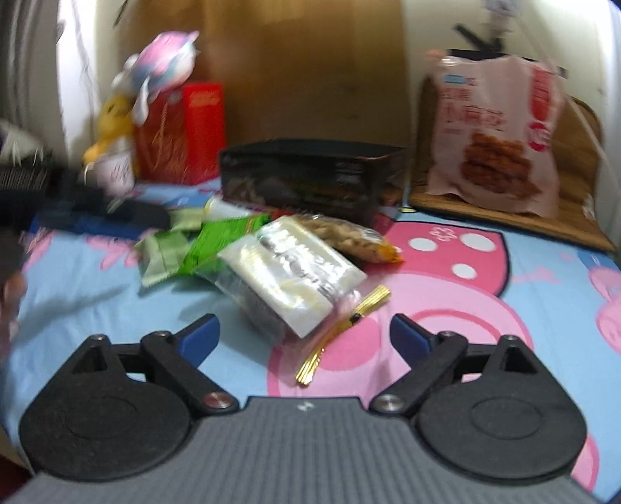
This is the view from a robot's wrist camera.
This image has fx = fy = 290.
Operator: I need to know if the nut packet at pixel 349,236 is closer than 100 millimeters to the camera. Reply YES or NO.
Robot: NO
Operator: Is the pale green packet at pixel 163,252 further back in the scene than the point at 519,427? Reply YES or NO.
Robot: YES
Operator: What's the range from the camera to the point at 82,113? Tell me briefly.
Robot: It's roughly 640 millimeters from the lens.
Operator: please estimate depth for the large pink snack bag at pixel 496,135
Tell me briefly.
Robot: About 308 millimeters from the camera.
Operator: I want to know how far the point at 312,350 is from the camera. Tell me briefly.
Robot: I'd say 168 millimeters.
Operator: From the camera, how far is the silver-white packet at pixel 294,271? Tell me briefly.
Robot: About 179 millimeters.
